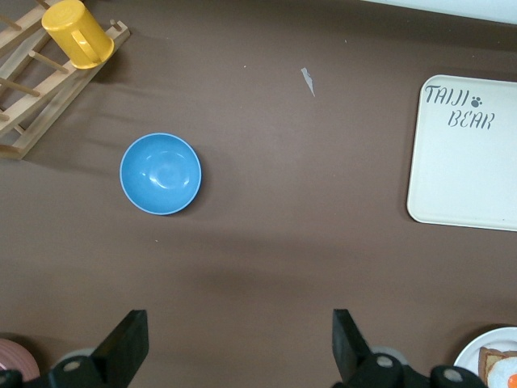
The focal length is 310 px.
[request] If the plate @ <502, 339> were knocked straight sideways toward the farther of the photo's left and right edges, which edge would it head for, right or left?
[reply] left
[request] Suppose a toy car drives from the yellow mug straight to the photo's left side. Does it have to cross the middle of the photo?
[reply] no
